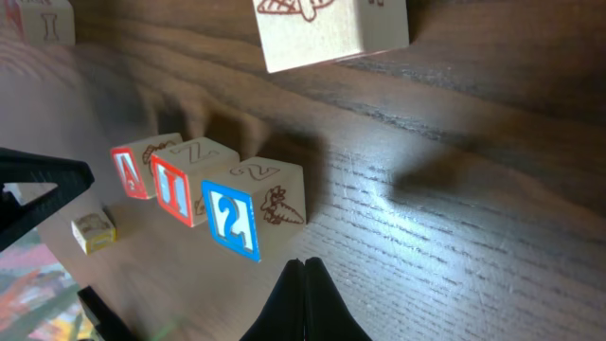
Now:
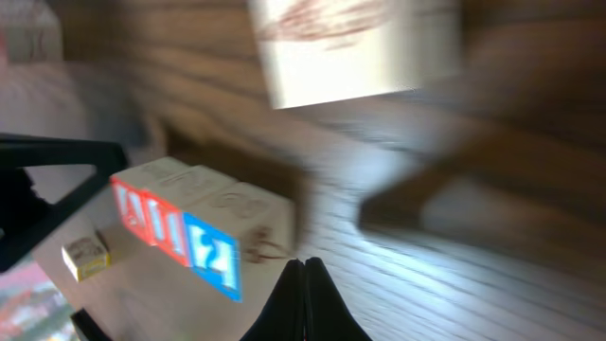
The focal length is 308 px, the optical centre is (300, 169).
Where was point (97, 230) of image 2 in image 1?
[104, 207]
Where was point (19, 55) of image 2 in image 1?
[34, 37]
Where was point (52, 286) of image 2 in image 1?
[59, 267]
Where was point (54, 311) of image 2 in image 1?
[60, 292]
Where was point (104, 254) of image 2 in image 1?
[111, 229]
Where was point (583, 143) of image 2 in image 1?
[512, 102]
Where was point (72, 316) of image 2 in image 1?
[79, 293]
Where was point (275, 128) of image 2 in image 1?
[267, 99]
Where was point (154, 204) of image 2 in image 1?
[162, 169]
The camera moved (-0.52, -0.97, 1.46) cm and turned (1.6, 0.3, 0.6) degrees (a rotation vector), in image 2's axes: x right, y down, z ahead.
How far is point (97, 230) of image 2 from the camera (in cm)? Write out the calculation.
In image 1: (104, 207)
Lens distortion: small
Without the rotation = (104, 207) rotated by (-1.6, -0.3, -0.6) degrees = (101, 218)
Disparity in y = 218 - 230 = -12 px
Pixels from centre = 218 - 169 = 49 px
Depth = (focal length × move down - pixels from centre × move ahead) / disparity = (308 × (-0.97) - 49 × 1.46) / (-12) = (-298.76 - 71.54) / (-12) = -370.3 / (-12) = 30.9 cm
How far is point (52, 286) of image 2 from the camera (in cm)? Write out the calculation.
In image 1: (59, 267)
Lens distortion: small
Without the rotation = (59, 267) rotated by (-1.6, -0.3, -0.6) degrees = (55, 280)
Disparity in y = 280 - 286 = -6 px, too small to triangulate
Estimated depth ≈ 91.7 cm
